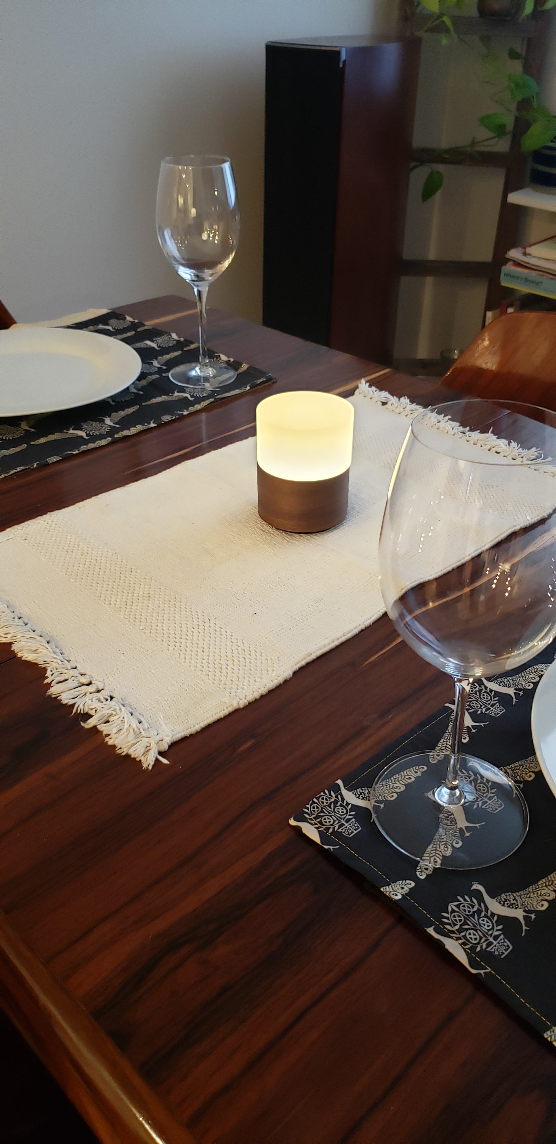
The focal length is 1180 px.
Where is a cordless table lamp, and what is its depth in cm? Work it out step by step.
Location: (303, 460)
Edge pixels: (301, 531), (305, 390)
Span in the image = sqrt((305 - 301)**2 + (531 - 390)**2) = 141 px
Actual span ~ 10.4 cm
Depth = focal length * actual span / span in the image = 1180 * 10.4 / 141 = 87.0 cm
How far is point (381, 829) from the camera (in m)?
0.64
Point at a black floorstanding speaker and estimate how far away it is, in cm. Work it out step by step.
Location: (336, 188)
Edge pixels: (332, 346), (345, 37)
Span in the image = sqrt((345 - 332)**2 + (346 - 37)**2) = 309 px
Actual span ~ 58.4 cm
Depth = focal length * actual span / span in the image = 1180 * 58.4 / 309 = 223.0 cm
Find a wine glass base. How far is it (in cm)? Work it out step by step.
Location: (444, 824)
Edge pixels: (372, 799), (526, 830)
Span in the image = sqrt((526 - 372)**2 + (830 - 799)**2) = 157 px
Actual span ~ 8.5 cm
Depth = focal length * actual span / span in the image = 1180 * 8.5 / 157 = 63.9 cm
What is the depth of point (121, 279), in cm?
222.3
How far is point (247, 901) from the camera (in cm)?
61.7
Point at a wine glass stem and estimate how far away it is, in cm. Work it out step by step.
Location: (453, 770)
Edge pixels: (448, 805), (463, 680)
Span in the image = sqrt((463 - 448)**2 + (805 - 680)**2) = 126 px
Actual span ~ 6.9 cm
Depth = focal length * actual span / span in the image = 1180 * 6.9 / 126 = 64.6 cm
